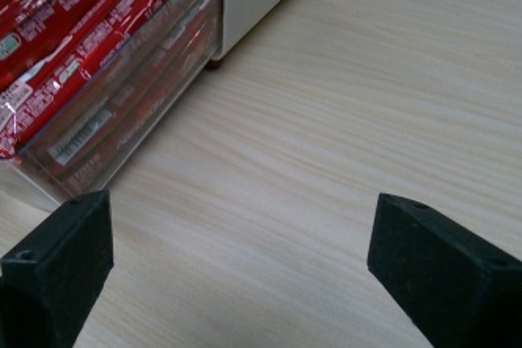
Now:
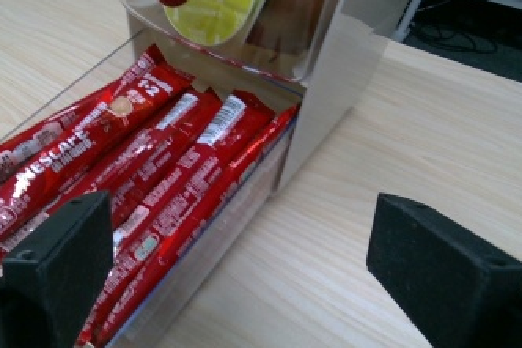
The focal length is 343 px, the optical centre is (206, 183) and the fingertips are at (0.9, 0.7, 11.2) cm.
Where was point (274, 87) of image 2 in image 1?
out of view
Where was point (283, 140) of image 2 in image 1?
out of view
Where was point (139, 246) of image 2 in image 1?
[63, 70]
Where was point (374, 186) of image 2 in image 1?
[329, 54]
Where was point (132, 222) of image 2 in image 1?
[55, 49]
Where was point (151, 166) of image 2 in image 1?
out of view
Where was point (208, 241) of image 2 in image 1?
[141, 74]
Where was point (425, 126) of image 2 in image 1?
[379, 1]
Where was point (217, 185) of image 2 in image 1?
[142, 4]
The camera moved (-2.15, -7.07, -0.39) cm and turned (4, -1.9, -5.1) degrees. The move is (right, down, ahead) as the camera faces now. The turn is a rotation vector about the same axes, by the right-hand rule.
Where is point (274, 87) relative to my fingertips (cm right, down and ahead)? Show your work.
In image 1: out of view, so can't triangulate
Depth: about 17.6 cm
Right of the camera = (x - centre x) * depth / focal length = (274 - 206) * 17.6 / 343 = 3.5 cm
Down from the camera = (y - centre y) * depth / focal length = (87 - 183) * 17.6 / 343 = -4.9 cm
From the fingertips = (right, down, depth) - fingertips = (3.5, -4.9, 17.6) - (0.9, 0.7, 11.2) = (2.6, -5.6, 6.4) cm
Would the fingertips close on that exact spot? no
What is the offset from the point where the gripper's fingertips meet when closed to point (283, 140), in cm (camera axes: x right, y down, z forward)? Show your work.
In image 1: out of view, so can't triangulate
Depth: about 18.0 cm
Right of the camera = (x - centre x) * depth / focal length = (283 - 206) * 18.0 / 343 = 4.0 cm
Down from the camera = (y - centre y) * depth / focal length = (140 - 183) * 18.0 / 343 = -2.3 cm
From the fingertips = (right, down, depth) - fingertips = (4.0, -2.3, 18.0) - (0.9, 0.7, 11.2) = (3.1, -3.0, 6.8) cm
Would the fingertips close on that exact spot? no
